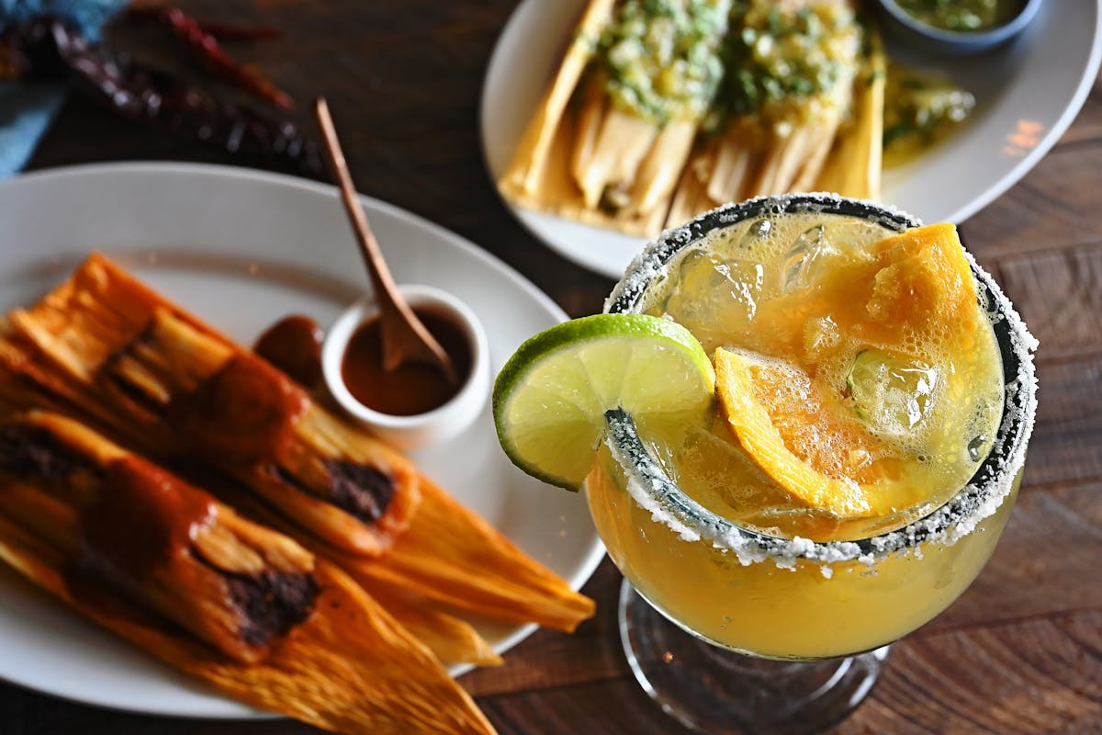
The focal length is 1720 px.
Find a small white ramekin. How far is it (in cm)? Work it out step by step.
Location: (417, 422)
Opposite edges: (321, 343), (485, 400)
Span in pixels = √((485 - 321)² + (400 - 343)²) = 174 px
True span ≈ 6.4 cm
Depth = focal length × true span / span in pixels = 1720 × 6.4 / 174 = 63.3 cm
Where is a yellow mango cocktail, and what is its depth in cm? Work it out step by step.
Location: (817, 430)
Opposite edges: (745, 651), (891, 211)
Span in pixels = √((891 - 745)² + (651 - 211)²) = 464 px
True span ≈ 12.4 cm
Depth = focal length × true span / span in pixels = 1720 × 12.4 / 464 = 46.0 cm
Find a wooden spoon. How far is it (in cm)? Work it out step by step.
Location: (386, 291)
Opposite edges: (315, 104), (452, 383)
Span in pixels = √((452 - 315)² + (383 - 104)²) = 311 px
True span ≈ 11.4 cm
Depth = focal length × true span / span in pixels = 1720 × 11.4 / 311 = 63.0 cm
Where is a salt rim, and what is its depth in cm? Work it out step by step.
Location: (797, 547)
Opposite edges: (608, 411), (1028, 441)
Span in pixels = √((1028 - 608)² + (441 - 411)²) = 421 px
True span ≈ 10.9 cm
Depth = focal length × true span / span in pixels = 1720 × 10.9 / 421 = 44.5 cm
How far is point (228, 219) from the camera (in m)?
0.682
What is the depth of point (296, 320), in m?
0.669
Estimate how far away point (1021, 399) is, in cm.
44.7
